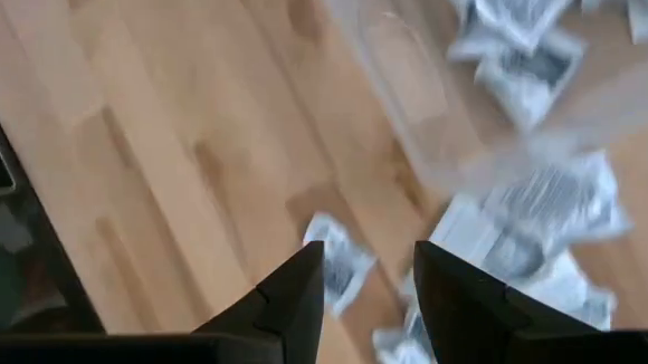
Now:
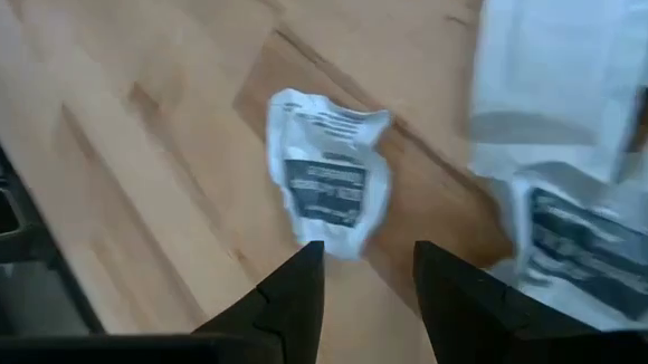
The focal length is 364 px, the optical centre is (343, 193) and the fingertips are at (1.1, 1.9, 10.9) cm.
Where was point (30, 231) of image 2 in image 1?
[20, 192]
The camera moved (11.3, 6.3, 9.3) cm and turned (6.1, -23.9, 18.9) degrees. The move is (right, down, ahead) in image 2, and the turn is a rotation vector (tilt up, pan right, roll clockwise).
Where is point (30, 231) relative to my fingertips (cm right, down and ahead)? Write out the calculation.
Same point in image 1: (20, 192)
Lens distortion: small
Without the rotation = (20, 192) rotated by (-6.1, 23.9, -18.9) degrees = (240, 289)
Parallax in x = 240 - 30 = 210 px
Pixels from centre = 240 - 343 = -103 px
Depth = (focal length * move right - pixels from centre * move ahead) / parallax = (364 * 11.3 - (-103) * 9.3) / 210 = (4113.2 - (-957.9)) / 210 = 5071.1 / 210 = 24.1 cm
Right of the camera ≈ -21.0 cm
Down from the camera ≈ 2.6 cm
Offset = (right, down, depth) - fingertips = (-21.0, 2.6, 24.1) - (1.1, 1.9, 10.9) = (-22.1, 0.7, 13.2) cm
Between the fingers? no
